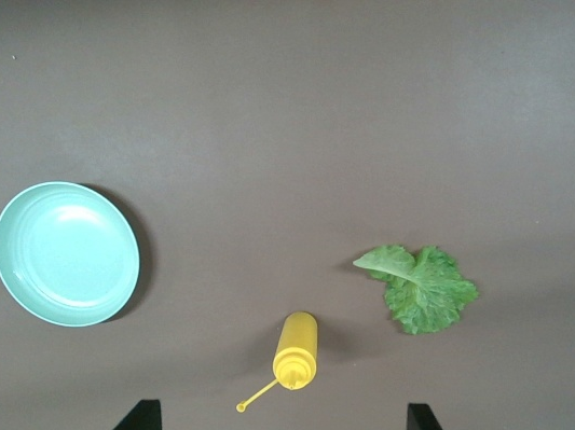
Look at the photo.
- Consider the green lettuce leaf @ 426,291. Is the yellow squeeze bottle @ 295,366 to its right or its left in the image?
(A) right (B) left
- B
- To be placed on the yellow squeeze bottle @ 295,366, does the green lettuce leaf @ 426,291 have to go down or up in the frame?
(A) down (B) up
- A
